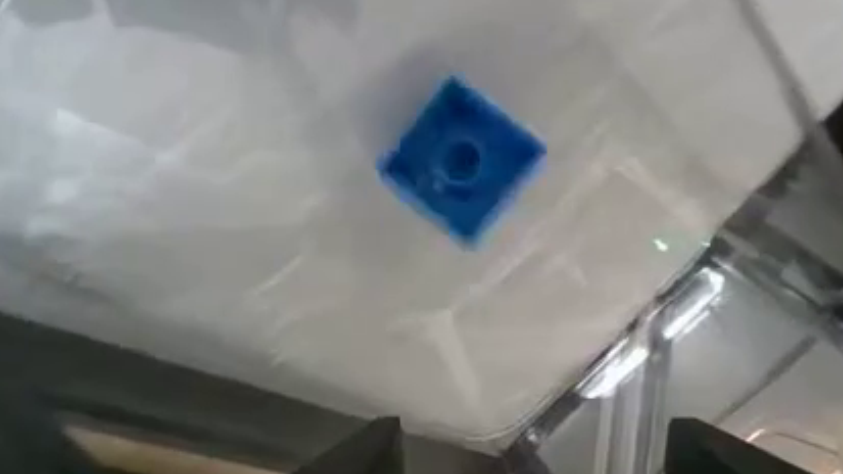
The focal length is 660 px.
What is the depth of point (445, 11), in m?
0.183
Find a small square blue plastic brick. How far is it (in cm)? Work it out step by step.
Position in the image: (464, 158)
Endpoints: (421, 211), (501, 110)
Span in the image = √((501 − 421)² + (211 − 110)²) = 129 px
Real span ≈ 3.6 cm
Distance from the camera = focal length × real span ÷ span in the image = 660 × 3.6 ÷ 129 = 18.4 cm
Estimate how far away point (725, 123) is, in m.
0.242
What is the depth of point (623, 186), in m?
0.245
